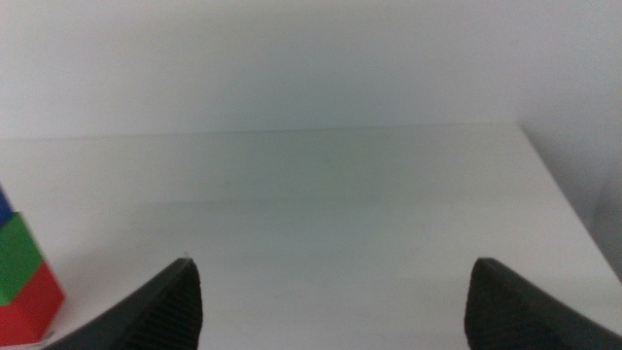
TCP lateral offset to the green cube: Left: 23 centimeters.
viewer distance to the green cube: 34 centimeters.
